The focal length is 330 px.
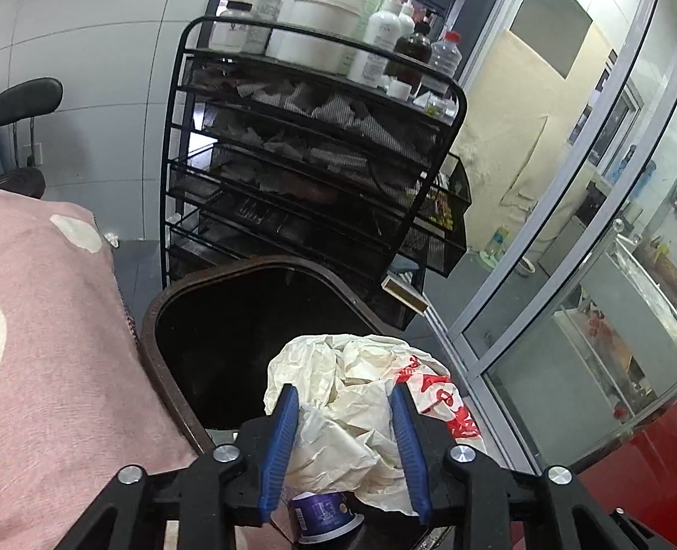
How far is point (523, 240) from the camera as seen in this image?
3.192 feet

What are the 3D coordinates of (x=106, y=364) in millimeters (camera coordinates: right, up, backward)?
(-146, -51, -163)

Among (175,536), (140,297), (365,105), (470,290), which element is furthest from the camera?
(470,290)

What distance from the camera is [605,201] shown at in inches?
26.47

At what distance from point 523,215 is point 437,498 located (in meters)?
2.180

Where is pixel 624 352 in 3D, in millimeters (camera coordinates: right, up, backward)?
(848, -204, -683)

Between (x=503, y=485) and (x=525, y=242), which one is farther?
(x=525, y=242)

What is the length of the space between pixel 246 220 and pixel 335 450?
0.546 meters

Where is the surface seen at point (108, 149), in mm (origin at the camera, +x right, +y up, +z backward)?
(-815, 469, -909)

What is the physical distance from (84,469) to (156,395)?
0.101m

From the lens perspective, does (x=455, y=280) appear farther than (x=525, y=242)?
Yes

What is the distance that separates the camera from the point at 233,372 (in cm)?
41.0

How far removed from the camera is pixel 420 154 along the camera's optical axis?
0.465 meters

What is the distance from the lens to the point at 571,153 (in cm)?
78.3

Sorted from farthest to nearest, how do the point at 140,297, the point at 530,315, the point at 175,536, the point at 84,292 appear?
the point at 140,297 > the point at 530,315 > the point at 84,292 > the point at 175,536

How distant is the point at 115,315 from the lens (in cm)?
22.0

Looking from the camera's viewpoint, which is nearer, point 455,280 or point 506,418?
point 506,418

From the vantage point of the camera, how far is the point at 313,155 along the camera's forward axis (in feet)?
1.640

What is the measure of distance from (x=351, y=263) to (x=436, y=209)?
0.176 metres

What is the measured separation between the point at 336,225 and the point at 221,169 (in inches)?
9.78

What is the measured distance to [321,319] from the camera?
0.372 meters

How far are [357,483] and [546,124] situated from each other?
1.932 meters

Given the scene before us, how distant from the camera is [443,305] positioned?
1473 millimetres
